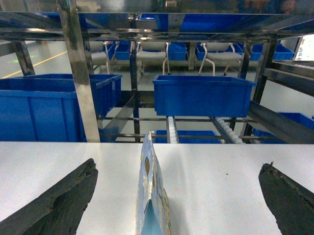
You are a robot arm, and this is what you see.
**Question:** Tell me how the hand must move, in its own frame, to be at the flower gift bag seen at (152, 196).
a. left by 1.9 centimetres / up by 10.8 centimetres / forward by 6.9 centimetres b. left by 1.9 centimetres / down by 10.8 centimetres / forward by 6.9 centimetres
**Answer:** b

